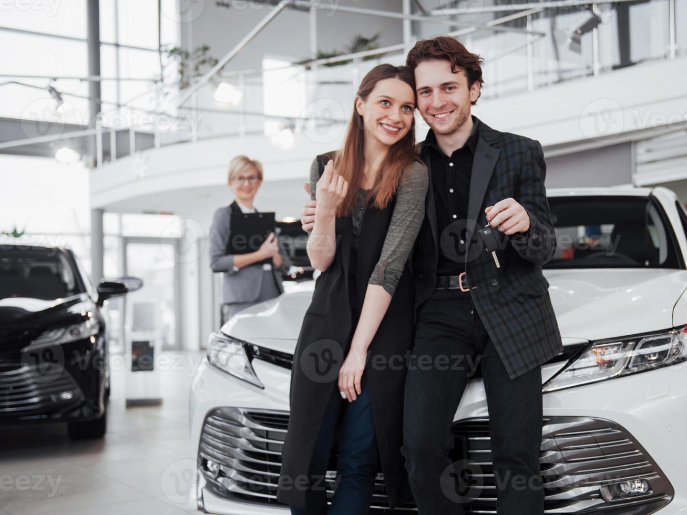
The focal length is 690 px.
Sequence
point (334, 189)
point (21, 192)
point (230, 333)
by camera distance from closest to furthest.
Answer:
1. point (334, 189)
2. point (230, 333)
3. point (21, 192)

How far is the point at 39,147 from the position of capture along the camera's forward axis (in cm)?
1356

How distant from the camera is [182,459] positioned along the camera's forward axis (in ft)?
13.2

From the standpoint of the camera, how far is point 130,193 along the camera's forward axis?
39.0 ft

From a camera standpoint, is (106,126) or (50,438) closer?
(50,438)

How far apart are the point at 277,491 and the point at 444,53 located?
4.27ft

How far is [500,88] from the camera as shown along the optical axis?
834 cm

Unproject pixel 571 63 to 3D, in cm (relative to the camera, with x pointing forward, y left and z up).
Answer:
(752, -250, 213)

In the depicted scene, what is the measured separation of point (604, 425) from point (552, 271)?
0.91 metres

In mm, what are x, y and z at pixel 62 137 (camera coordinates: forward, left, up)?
(10017, 4051, 1731)

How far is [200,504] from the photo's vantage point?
218cm

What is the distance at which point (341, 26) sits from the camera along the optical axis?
51.0 feet

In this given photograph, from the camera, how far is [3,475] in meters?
3.65

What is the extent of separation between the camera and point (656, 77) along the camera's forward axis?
21.6 feet

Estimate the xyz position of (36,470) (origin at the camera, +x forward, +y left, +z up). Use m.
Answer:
(3.77, 1.67, -1.15)

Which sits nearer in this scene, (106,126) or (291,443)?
(291,443)

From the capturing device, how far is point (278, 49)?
1523 cm

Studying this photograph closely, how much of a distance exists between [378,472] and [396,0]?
15342mm

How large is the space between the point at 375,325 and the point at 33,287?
3.52 metres

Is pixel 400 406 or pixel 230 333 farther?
pixel 230 333

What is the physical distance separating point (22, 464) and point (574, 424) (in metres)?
3.29

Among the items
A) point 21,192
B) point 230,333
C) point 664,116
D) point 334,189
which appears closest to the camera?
point 334,189

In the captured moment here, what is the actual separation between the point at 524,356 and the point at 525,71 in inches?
271
